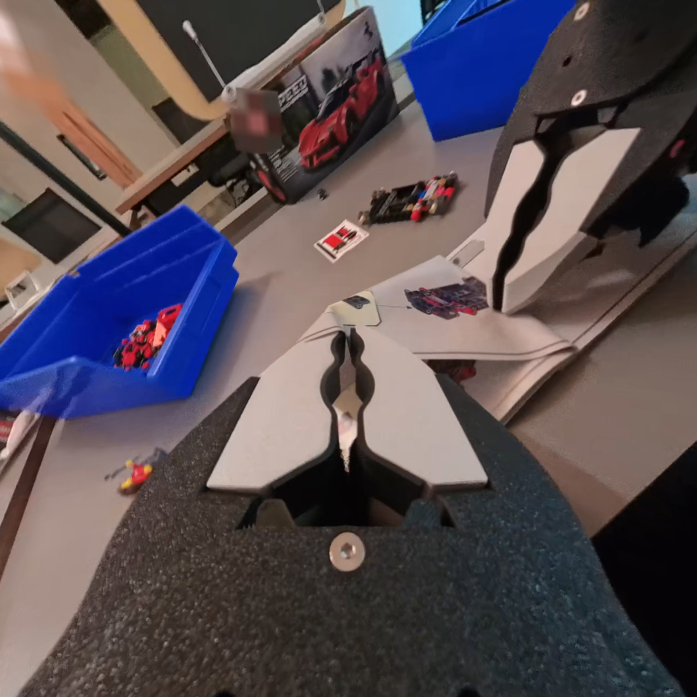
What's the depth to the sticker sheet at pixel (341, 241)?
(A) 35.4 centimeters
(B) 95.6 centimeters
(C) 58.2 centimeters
A
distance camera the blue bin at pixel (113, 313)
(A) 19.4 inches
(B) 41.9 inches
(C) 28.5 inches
A
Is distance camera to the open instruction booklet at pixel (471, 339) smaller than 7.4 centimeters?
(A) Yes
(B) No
B
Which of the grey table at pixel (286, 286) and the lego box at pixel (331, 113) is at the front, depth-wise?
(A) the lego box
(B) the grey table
B
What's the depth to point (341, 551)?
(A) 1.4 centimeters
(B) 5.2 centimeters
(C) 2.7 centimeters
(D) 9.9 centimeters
B
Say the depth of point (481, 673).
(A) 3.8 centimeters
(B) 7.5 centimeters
A
